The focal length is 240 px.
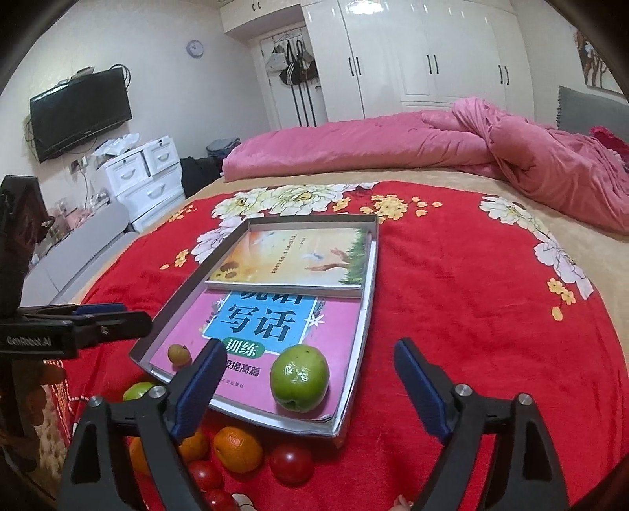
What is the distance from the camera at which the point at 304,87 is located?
250.4cm

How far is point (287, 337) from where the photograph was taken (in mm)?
227

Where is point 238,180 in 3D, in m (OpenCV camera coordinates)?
(-0.271, -0.350, 0.813)

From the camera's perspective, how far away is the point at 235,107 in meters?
2.23

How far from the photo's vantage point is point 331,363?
19.7 centimetres

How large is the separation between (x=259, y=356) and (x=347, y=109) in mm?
2662

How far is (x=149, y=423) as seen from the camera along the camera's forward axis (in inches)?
1.93

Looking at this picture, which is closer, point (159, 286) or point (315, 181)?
point (159, 286)

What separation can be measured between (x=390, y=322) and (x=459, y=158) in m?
0.61

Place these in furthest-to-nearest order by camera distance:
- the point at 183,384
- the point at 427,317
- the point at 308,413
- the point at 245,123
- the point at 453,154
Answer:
the point at 245,123 > the point at 453,154 > the point at 427,317 > the point at 308,413 > the point at 183,384

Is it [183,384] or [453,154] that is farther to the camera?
[453,154]

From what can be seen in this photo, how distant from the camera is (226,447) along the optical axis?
12.8 centimetres

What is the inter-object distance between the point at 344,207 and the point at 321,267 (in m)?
0.18

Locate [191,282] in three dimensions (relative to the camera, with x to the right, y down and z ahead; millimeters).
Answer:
(-160, 9, 291)

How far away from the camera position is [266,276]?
0.961ft

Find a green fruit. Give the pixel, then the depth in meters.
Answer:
(299, 378), 0.153 meters

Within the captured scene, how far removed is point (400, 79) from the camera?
1697 millimetres

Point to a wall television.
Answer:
(80, 112)

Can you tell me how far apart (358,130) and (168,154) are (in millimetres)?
1287
